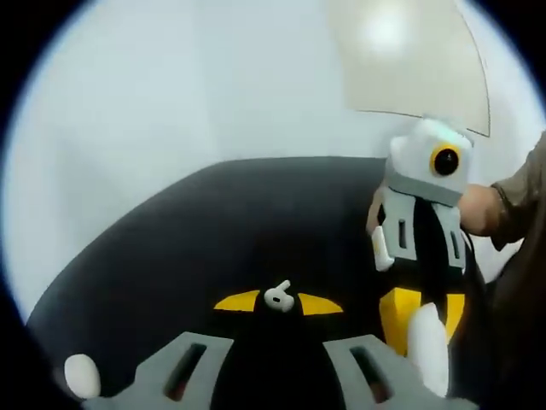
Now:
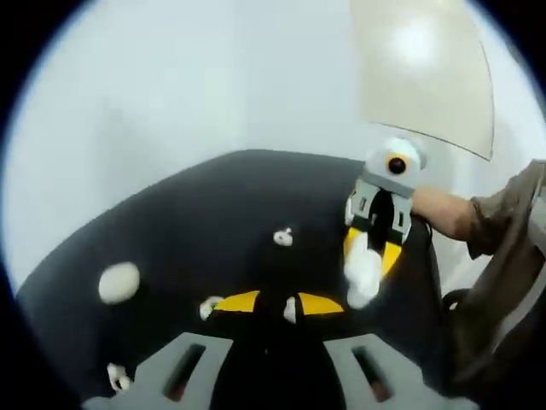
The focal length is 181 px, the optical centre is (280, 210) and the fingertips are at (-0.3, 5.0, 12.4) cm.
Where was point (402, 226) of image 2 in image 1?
[459, 258]
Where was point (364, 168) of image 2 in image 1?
[390, 170]
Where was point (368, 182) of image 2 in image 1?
[398, 190]
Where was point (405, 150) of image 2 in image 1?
[454, 137]
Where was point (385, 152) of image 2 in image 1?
[428, 143]
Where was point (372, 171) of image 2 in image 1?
[406, 173]
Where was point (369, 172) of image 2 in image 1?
[401, 176]
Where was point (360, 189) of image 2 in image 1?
[390, 205]
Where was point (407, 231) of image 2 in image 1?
[464, 261]
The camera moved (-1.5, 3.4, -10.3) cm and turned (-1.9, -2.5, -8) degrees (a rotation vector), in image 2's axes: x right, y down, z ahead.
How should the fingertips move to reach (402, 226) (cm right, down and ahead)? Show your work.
Match in image 1: (459, 258)
Lens distortion: too large to triangulate
Depth ≈ 18.0 cm
Right of the camera ≈ 14.5 cm
Down from the camera ≈ 1.9 cm
Offset = (right, down, depth) - fingertips = (14.5, 1.9, 18.0) - (-0.3, 5.0, 12.4) = (14.8, -3.1, 5.6) cm
Would the fingertips close on that exact spot? no
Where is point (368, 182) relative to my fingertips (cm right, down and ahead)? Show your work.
Match in image 1: (398, 190)
Lens distortion: too large to triangulate
Depth ≈ 22.3 cm
Right of the camera ≈ 12.0 cm
Down from the camera ≈ -3.8 cm
Offset = (right, down, depth) - fingertips = (12.0, -3.8, 22.3) - (-0.3, 5.0, 12.4) = (12.3, -8.8, 9.9) cm
Would the fingertips close on that exact spot? no
